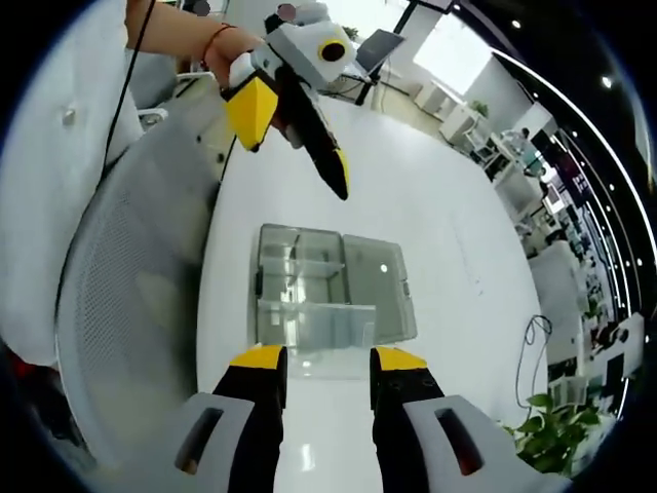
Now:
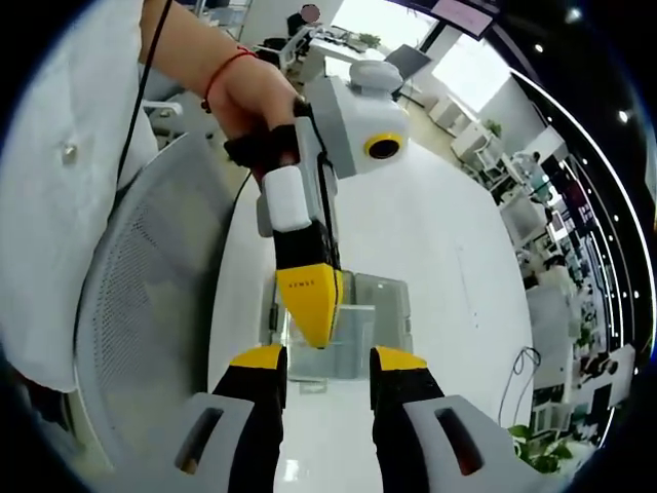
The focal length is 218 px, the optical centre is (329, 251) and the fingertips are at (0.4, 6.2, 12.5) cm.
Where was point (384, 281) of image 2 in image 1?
[375, 244]
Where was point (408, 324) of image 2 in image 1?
[406, 287]
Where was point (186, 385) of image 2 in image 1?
[176, 377]
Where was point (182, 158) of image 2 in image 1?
[167, 137]
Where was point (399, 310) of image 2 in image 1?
[395, 273]
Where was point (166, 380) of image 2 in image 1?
[155, 372]
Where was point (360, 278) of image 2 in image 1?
[349, 241]
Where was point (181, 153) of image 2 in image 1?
[166, 132]
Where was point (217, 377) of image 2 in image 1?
[215, 375]
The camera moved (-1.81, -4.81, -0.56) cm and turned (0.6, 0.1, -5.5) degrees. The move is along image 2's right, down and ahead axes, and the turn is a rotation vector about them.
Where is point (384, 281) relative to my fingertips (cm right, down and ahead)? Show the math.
In image 1: (375, 244)
Lens distortion: small
Corrected for the turn = (375, 244) rotated by (-0.6, -0.1, 5.5) degrees = (375, 251)
Parallax in y = 251 - 281 = -30 px
Pixels from centre = 251 - 251 = 0 px
Depth = (focal length * move down - pixels from centre * move ahead) / parallax = (218 * (-4.81) - 0 * (-0.56)) / (-30) = (-1048.58 - 0) / (-30) = -1048.58 / (-30) = 35.0 cm
Right of the camera ~ 9.1 cm
Down from the camera ~ 5.1 cm
Offset = (right, down, depth) - fingertips = (9.1, 5.1, 35.0) - (0.4, 6.2, 12.5) = (8.7, -1.1, 22.5) cm
Between the fingers? no
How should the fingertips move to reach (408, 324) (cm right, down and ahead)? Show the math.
In image 1: (406, 287)
Lens distortion: too large to triangulate
Depth by eye ~ 34.2 cm
Right of the camera ~ 13.5 cm
Down from the camera ~ 12.5 cm
Offset = (right, down, depth) - fingertips = (13.5, 12.5, 34.2) - (0.4, 6.2, 12.5) = (13.1, 6.3, 21.7) cm
Between the fingers? no
